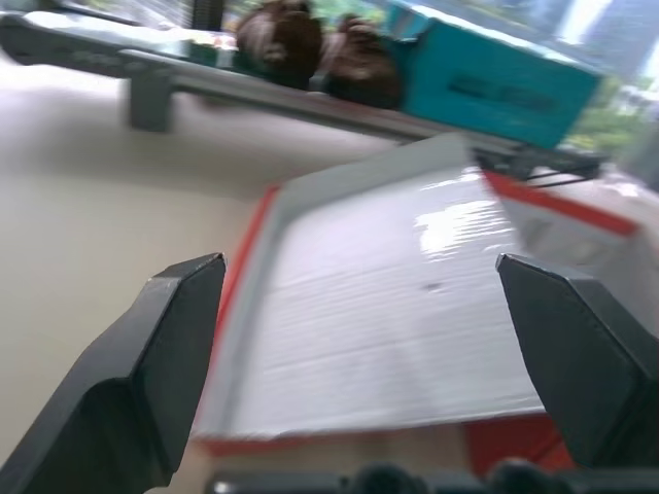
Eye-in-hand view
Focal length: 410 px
Range to the surface at (301, 189)?
A: 32.3 cm
B: 50.9 cm
A
between the surface at (404, 94) and the surface at (250, 375) which is further from camera
A: the surface at (250, 375)
B: the surface at (404, 94)
B
If you stretched a string from the surface at (117, 134) straight to the surface at (582, 165), how long would it be?
A: 54.7 cm
B: 27.7 cm
A
Which one's further back, the surface at (117, 134) or the surface at (112, 336)?
A: the surface at (112, 336)
B: the surface at (117, 134)
B
Does the camera see the surface at (582, 165) from a shorter distance than the surface at (367, 263)?
A: No
B: Yes
A
Straight-line distance, the surface at (301, 189) to the surface at (367, 263)?
A: 11.6 cm
B: 6.0 cm
A
